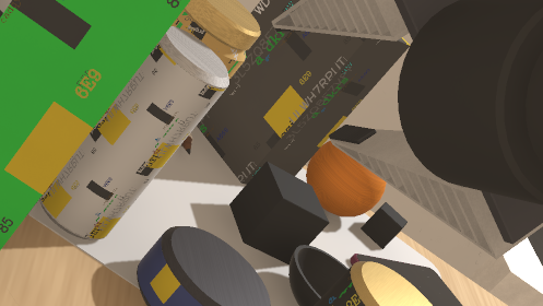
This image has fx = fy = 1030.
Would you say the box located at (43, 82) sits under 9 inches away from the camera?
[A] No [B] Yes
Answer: [A]
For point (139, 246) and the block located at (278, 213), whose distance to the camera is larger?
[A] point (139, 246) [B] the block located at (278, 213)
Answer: [B]
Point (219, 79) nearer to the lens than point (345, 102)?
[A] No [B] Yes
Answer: [B]
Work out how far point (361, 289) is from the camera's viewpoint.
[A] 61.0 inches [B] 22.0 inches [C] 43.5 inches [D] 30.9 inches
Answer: [B]
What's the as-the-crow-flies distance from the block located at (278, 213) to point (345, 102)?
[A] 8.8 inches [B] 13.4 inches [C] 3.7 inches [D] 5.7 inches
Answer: [D]
